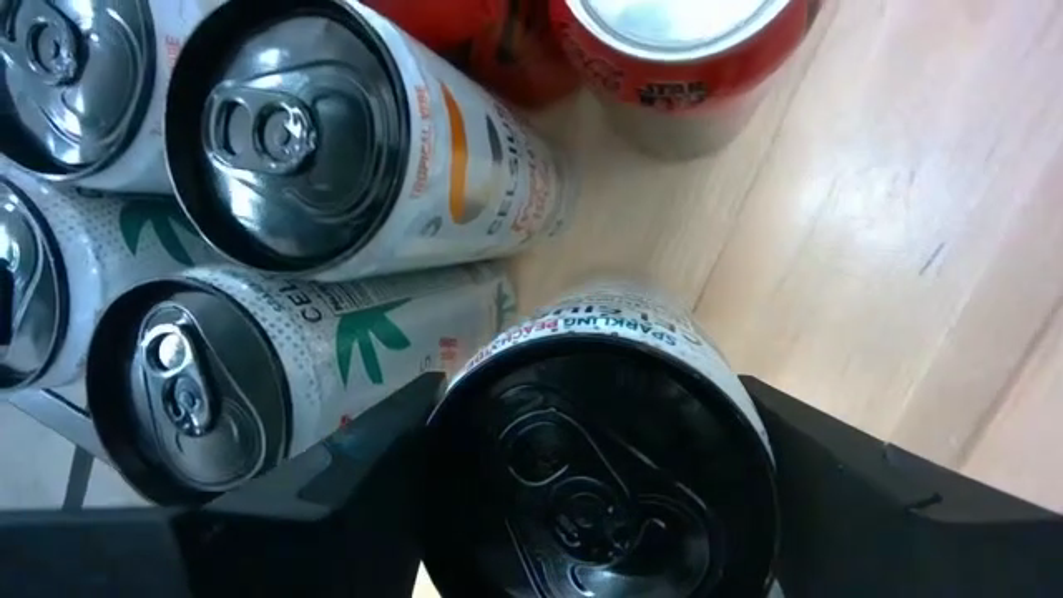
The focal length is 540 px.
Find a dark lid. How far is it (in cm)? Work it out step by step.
Pixel: (595, 436)
Edges: (427, 466), (773, 466)
Size in the image = 773 - 427 = 346 px
Actual size ≈ 5.1 cm
Distance from the camera = focal length * actual size / size in the image = 540 * 5.1 / 346 = 8.0 cm
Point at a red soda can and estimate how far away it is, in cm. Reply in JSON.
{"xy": [690, 58], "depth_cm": 10.9}
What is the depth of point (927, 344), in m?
0.253
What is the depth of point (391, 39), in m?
0.096
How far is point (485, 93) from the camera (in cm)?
13.9
